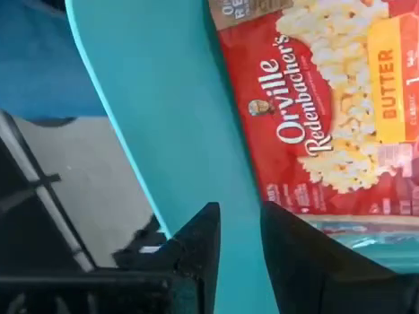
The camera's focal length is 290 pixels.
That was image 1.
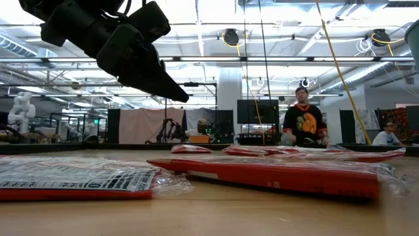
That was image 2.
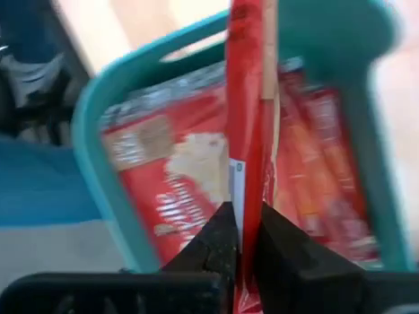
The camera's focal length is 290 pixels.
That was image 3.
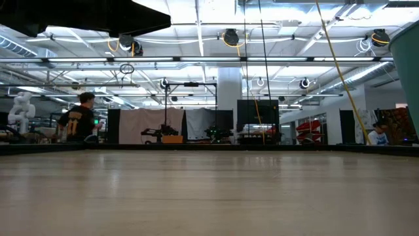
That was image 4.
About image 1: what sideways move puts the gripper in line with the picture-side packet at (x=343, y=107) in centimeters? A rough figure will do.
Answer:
Right: 5 centimeters.
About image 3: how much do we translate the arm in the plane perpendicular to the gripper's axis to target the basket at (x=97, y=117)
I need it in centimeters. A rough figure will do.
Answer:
Left: 8 centimeters / up: 2 centimeters.
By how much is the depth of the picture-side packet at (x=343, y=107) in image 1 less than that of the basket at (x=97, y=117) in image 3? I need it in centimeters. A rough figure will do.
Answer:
5 centimeters.
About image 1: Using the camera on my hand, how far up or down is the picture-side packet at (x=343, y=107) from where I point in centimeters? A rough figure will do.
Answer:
Up: 3 centimeters.
